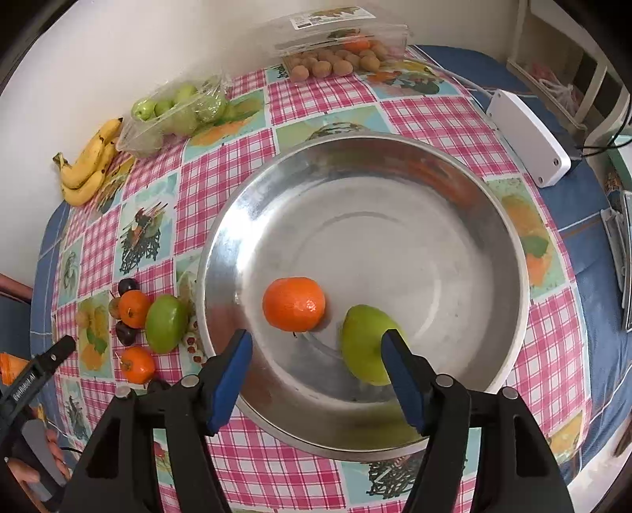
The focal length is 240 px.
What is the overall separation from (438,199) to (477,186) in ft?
0.120

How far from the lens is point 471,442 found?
0.121 m

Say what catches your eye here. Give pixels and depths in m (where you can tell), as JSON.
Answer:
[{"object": "orange", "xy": [294, 304], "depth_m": 0.141}, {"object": "steel bowl", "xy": [494, 221], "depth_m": 0.139}, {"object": "mango", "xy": [166, 324], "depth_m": 0.165}, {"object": "green fruit", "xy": [362, 347], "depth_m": 0.132}, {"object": "bananas", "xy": [89, 162]}, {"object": "white box", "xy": [529, 138]}]

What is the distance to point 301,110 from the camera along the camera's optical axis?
235mm

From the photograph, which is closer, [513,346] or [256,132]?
[513,346]

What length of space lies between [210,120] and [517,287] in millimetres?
375

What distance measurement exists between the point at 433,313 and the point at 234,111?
33.7cm

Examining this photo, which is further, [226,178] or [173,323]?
[226,178]

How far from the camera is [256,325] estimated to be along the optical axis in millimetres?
178

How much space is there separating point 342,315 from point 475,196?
136 mm

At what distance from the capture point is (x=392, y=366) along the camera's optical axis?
95mm

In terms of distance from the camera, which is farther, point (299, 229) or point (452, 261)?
point (299, 229)

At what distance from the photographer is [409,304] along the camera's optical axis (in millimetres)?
163

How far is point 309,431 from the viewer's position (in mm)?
129

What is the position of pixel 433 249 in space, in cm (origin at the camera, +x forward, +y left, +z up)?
(17.0, -9.1, 1.7)

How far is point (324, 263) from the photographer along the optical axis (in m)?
0.185

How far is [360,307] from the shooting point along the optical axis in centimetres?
15.1

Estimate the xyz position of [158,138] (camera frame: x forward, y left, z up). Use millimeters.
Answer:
(246, 217, 184)
